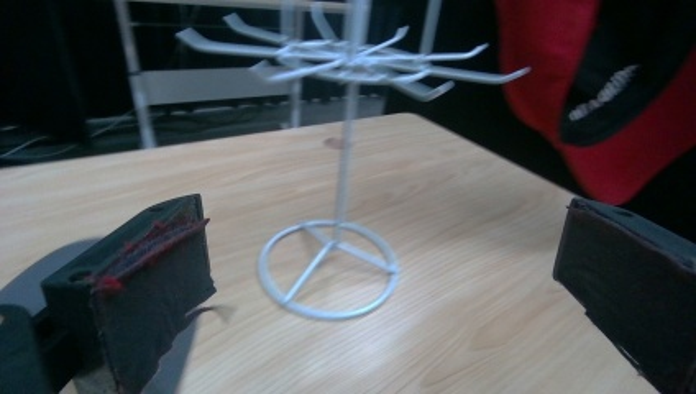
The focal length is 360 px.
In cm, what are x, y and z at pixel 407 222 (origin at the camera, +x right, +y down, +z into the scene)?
(7.4, 3.1, 44.3)

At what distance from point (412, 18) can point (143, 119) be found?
1.246 metres

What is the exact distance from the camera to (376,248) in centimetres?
39.2

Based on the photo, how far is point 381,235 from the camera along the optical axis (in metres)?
0.413

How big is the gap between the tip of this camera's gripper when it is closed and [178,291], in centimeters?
6.1

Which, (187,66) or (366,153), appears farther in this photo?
(187,66)

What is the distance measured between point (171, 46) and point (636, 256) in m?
2.091

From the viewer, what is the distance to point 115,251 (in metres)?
0.062

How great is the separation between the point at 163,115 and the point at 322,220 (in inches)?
77.98

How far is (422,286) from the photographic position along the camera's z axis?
352 mm

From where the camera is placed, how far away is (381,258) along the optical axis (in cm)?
38.0

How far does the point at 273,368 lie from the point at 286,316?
0.049 meters

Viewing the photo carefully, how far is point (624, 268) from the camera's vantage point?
70 millimetres

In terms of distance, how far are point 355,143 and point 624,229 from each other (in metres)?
0.566

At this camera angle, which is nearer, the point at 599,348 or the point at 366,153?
the point at 599,348

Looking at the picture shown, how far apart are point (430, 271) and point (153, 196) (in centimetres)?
33.6

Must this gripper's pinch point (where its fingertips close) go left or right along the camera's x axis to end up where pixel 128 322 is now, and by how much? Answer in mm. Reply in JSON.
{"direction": "left", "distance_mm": 47}

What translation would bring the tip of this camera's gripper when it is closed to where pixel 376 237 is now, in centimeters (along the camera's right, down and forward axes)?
(2.3, 3.7, 29.2)

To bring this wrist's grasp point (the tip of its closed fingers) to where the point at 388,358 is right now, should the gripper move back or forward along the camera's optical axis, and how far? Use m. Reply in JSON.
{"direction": "forward", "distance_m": 0.168}

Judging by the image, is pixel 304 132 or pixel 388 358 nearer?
pixel 388 358

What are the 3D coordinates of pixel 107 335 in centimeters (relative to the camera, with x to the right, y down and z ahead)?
(-3.8, 2.2, 5.6)

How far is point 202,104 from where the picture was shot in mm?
2172

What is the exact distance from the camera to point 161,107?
2.007 metres

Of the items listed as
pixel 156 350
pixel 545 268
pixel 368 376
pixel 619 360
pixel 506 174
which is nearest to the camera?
pixel 156 350

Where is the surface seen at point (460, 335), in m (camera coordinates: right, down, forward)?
(0.098, 0.120, 0.309)

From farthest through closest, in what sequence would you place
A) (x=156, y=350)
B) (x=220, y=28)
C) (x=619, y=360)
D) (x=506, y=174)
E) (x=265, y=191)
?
(x=220, y=28), (x=506, y=174), (x=265, y=191), (x=619, y=360), (x=156, y=350)

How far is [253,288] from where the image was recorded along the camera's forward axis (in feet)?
1.071
